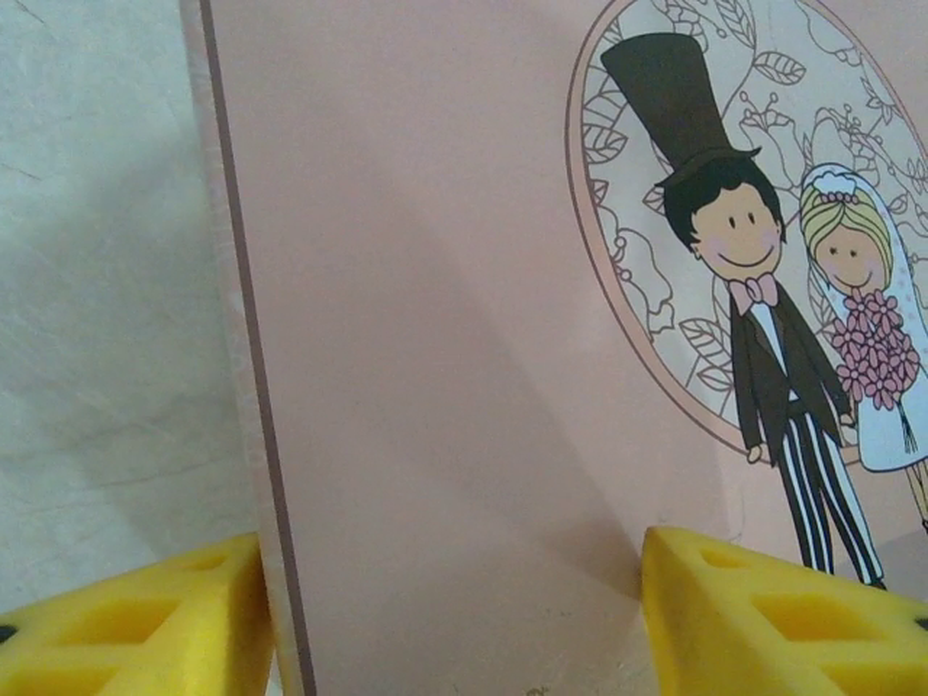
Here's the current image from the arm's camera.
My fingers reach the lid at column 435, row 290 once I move 0 cm left, 4 cm up and 2 cm forward.
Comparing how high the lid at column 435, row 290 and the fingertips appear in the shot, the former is higher.
